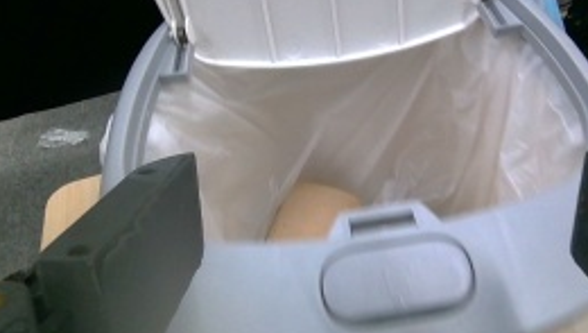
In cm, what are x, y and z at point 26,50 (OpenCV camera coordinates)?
(-68.3, -29.8, 132.4)

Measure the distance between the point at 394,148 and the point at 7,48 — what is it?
4.236ft

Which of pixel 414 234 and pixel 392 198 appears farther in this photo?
pixel 392 198

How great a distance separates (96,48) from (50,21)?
12.3cm

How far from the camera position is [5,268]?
1329 mm

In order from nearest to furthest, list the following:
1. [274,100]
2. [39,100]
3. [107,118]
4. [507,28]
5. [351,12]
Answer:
[507,28] < [351,12] < [274,100] < [39,100] < [107,118]

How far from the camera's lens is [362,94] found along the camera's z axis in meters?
0.294

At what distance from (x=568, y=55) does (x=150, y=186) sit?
175 millimetres

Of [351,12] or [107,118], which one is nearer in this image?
[351,12]

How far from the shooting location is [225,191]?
30.1 centimetres

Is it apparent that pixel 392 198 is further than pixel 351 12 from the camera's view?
Yes

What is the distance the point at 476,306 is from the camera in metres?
0.125

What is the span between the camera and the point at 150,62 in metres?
0.222

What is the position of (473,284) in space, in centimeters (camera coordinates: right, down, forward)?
(4.8, 3.1, 12.7)

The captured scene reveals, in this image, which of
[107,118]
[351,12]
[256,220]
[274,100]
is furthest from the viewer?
[107,118]

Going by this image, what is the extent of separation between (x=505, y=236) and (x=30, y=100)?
5.041ft

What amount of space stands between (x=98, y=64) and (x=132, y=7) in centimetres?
20.0

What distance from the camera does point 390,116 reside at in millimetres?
306

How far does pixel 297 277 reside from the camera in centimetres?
13.6

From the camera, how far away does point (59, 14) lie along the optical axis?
4.169 ft

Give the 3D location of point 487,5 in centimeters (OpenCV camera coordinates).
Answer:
(9.4, -7.8, 22.8)

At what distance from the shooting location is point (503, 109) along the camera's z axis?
0.240 m

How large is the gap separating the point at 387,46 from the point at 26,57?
4.384 feet
